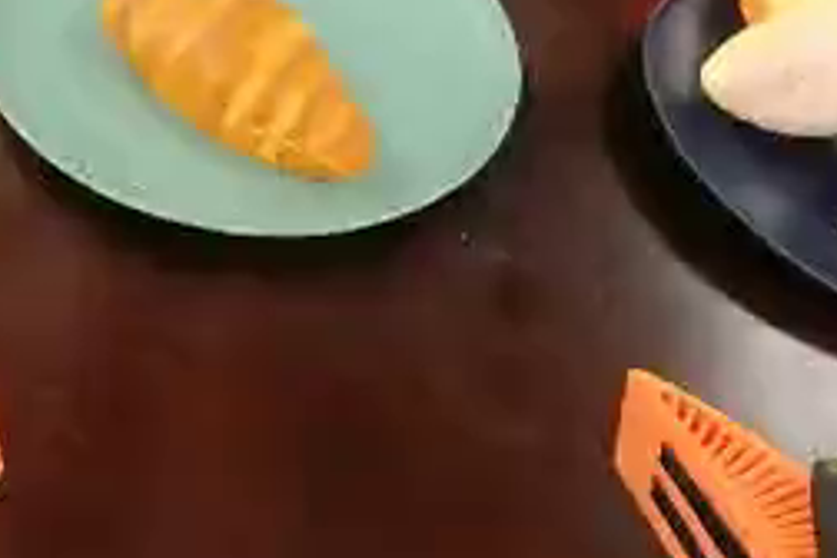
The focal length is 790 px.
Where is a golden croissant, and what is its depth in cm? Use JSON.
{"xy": [237, 74], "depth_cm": 32.2}
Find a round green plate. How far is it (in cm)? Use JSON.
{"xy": [41, 117], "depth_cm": 32.5}
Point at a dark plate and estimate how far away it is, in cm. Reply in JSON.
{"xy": [785, 240], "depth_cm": 36.6}
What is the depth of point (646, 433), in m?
0.168
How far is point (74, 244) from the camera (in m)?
0.307
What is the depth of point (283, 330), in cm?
30.0
